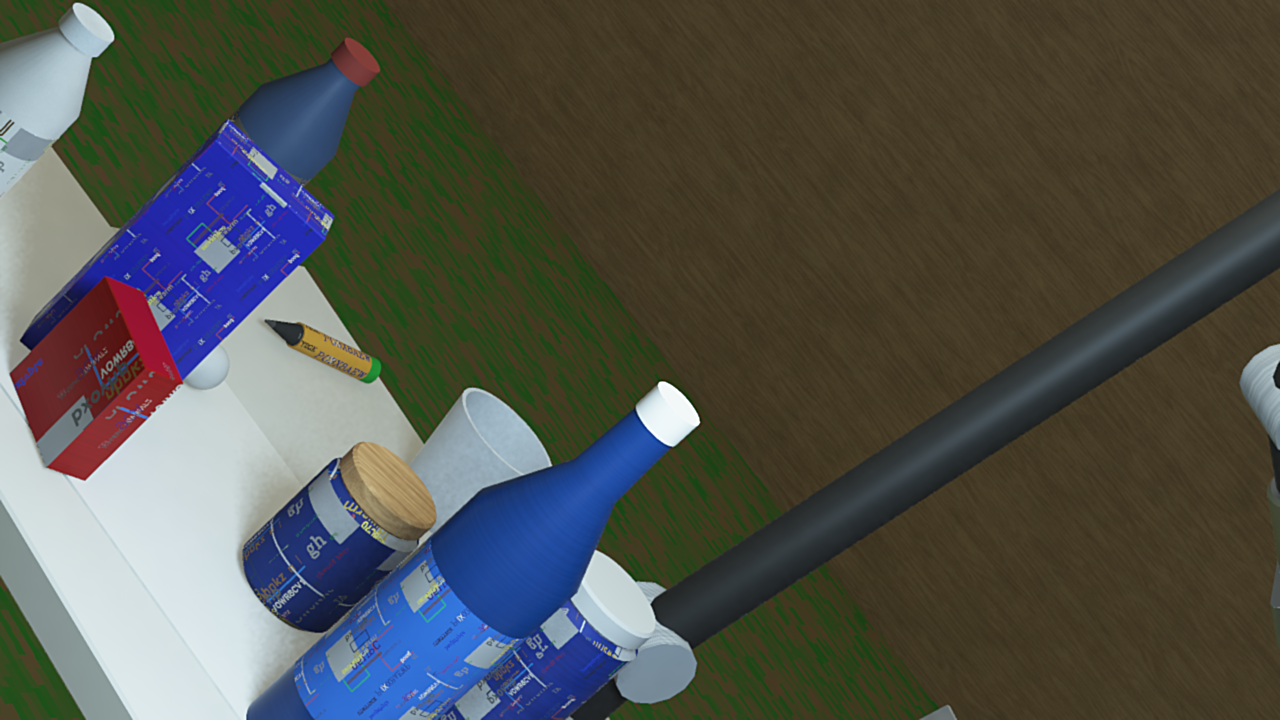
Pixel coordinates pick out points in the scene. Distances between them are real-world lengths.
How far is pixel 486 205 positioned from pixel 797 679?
989 mm

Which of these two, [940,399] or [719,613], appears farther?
[940,399]

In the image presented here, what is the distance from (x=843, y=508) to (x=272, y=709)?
0.393 m

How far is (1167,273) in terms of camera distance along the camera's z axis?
1785 millimetres

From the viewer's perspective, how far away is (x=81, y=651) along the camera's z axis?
1.576 m

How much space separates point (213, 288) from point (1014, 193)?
10.558ft

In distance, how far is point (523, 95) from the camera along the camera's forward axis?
5.168 meters

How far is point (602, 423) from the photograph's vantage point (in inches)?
181.70

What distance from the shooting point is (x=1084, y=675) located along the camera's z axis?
15.659 ft

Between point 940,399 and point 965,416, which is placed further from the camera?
point 940,399

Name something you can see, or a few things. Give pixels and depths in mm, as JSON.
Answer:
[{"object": "cup", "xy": [475, 452], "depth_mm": 1960}, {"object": "bottle", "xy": [476, 583], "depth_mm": 1568}]

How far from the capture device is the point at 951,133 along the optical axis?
191.35 inches

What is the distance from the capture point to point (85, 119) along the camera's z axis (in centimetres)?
394.8

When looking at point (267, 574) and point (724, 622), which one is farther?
point (724, 622)

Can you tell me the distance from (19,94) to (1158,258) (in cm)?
325.1

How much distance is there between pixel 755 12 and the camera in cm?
499.6

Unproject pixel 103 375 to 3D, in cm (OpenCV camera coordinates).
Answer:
(-29.8, 0.9, 165.6)

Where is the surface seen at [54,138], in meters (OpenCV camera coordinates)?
(-0.339, -0.128, 1.723)
